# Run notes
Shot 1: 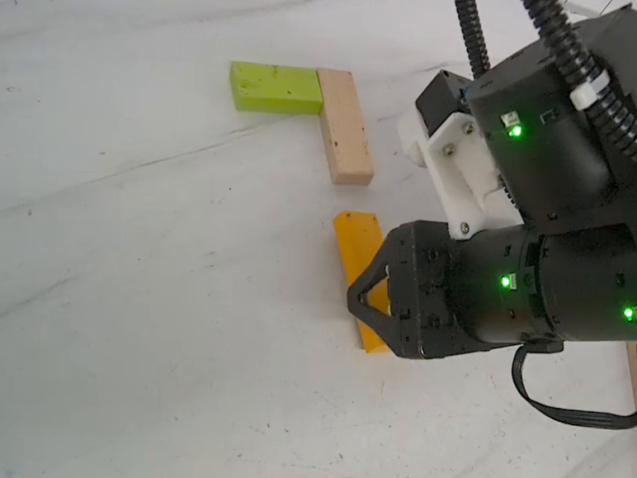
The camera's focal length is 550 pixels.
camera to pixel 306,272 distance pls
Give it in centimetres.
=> 37.6 cm
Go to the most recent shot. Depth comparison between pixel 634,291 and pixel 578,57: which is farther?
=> pixel 634,291
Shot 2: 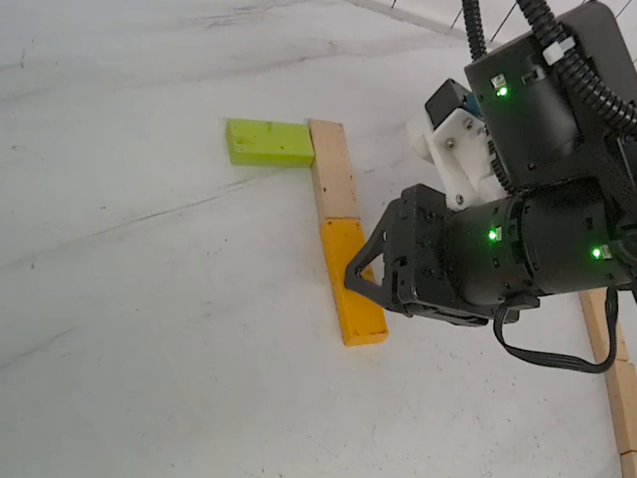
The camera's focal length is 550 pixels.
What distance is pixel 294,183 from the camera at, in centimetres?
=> 44.4 cm
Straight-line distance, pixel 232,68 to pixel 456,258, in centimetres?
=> 26.2 cm
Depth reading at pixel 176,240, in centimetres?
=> 39.3 cm
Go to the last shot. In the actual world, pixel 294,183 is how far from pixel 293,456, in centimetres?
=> 19.1 cm
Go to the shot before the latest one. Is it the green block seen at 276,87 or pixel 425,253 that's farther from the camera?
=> the green block seen at 276,87
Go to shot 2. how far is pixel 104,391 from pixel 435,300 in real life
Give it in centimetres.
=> 18.9 cm
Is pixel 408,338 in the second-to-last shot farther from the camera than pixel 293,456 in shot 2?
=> no
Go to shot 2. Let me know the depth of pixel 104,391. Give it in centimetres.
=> 33.6 cm
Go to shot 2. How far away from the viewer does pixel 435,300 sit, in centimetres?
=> 30.6 cm
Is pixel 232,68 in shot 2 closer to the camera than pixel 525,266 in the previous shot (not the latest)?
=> no
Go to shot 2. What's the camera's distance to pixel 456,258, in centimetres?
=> 30.8 cm
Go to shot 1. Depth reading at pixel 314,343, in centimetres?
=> 35.6 cm
